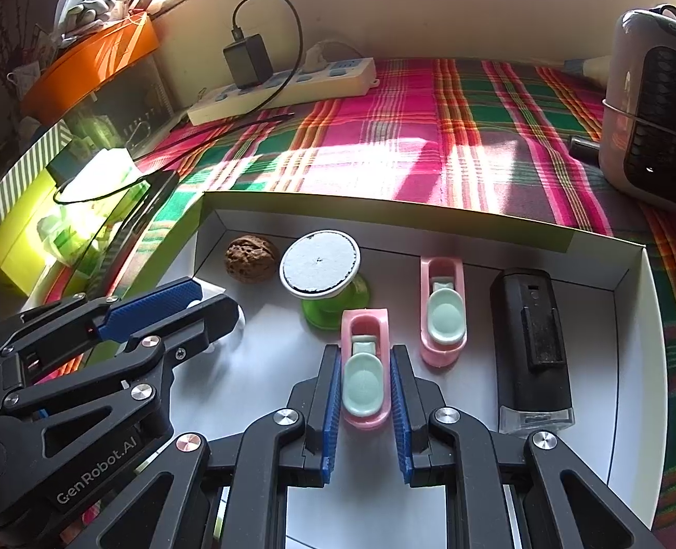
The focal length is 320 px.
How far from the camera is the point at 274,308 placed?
0.524ft

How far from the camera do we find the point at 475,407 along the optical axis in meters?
0.109

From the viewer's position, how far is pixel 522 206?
0.164 m

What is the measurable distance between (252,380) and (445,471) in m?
0.099

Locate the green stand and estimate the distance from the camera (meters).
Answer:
[330, 290], 0.120 meters

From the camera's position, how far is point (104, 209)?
26.4 centimetres

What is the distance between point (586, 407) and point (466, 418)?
70 millimetres

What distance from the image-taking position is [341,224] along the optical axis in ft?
0.519

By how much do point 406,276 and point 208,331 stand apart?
0.095m

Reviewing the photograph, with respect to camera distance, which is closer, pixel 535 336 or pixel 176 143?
pixel 535 336

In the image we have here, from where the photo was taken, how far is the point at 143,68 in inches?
14.70

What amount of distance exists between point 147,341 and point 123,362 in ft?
0.047

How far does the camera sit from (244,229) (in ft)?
0.652

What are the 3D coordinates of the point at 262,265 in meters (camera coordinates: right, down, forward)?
(-0.038, -0.004, 0.158)

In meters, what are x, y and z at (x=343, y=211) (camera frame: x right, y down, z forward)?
(0.003, -0.030, 0.152)

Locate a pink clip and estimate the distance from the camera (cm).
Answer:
[364, 384], 10.5 cm

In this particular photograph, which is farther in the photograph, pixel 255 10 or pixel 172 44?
pixel 172 44

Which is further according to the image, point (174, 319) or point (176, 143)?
point (176, 143)

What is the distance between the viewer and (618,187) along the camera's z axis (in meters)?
0.146
